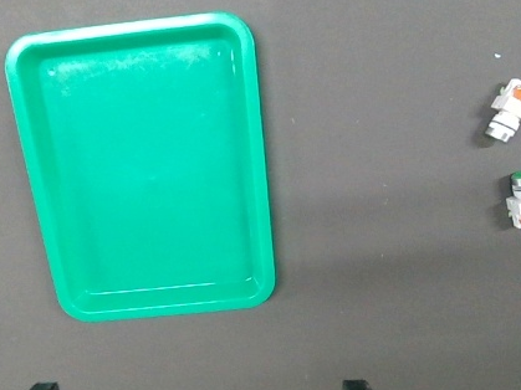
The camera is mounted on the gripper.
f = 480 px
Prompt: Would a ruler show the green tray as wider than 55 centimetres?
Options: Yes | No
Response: No

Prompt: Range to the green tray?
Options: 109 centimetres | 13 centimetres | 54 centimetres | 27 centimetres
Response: 54 centimetres

